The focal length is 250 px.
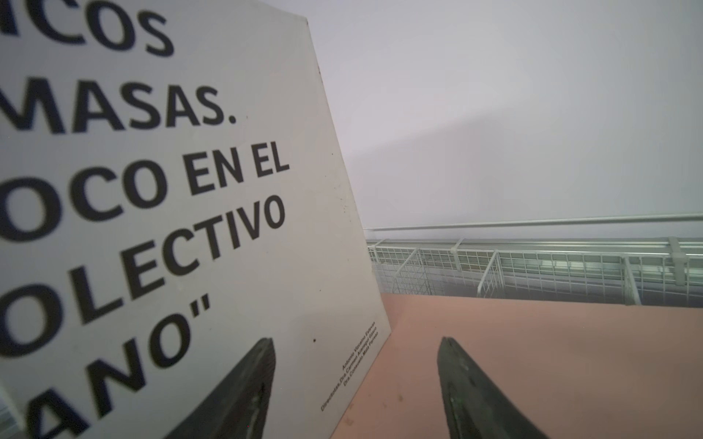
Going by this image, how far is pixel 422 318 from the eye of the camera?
205 mm

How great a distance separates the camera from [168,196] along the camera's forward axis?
0.098 meters

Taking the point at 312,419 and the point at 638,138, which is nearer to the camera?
the point at 312,419

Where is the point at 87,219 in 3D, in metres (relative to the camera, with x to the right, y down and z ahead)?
(-0.087, 0.002, 0.080)

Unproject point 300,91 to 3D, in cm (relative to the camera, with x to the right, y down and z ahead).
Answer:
(-3.4, -7.1, 15.6)

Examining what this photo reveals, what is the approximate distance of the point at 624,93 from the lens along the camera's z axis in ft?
0.741

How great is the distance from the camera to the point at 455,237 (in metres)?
0.372

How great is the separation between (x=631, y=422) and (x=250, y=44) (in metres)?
0.246

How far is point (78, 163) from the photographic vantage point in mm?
79

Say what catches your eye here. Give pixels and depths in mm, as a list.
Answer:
- large white book [152, 228]: 93 mm

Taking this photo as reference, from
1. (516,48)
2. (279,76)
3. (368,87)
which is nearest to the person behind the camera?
(279,76)

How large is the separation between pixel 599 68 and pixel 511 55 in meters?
0.077

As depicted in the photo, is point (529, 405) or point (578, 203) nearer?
point (529, 405)

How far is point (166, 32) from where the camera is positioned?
0.102m

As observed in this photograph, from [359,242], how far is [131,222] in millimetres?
130

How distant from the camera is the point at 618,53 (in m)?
0.221

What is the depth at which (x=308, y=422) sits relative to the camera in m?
0.131

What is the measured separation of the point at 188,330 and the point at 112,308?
0.084 ft
